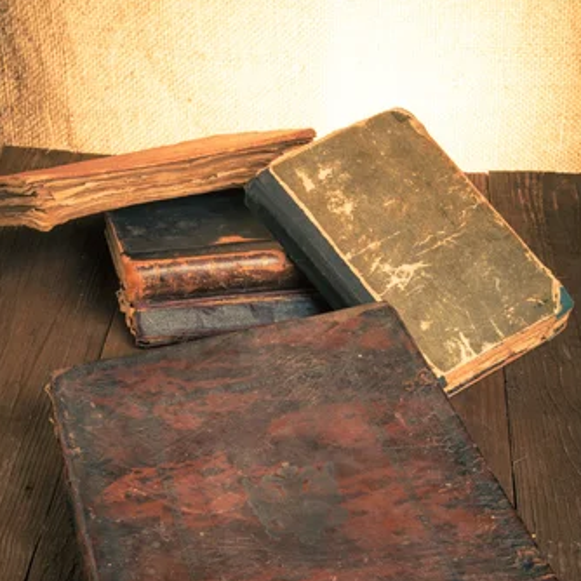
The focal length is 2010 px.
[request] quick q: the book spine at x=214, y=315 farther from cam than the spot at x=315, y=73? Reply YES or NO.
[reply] NO
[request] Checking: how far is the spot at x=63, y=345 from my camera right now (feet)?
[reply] 4.7 ft
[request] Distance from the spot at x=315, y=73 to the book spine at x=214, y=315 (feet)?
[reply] 1.5 ft
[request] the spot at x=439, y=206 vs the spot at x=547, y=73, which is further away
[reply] the spot at x=547, y=73
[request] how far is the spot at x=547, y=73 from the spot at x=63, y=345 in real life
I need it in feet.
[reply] 1.9 ft
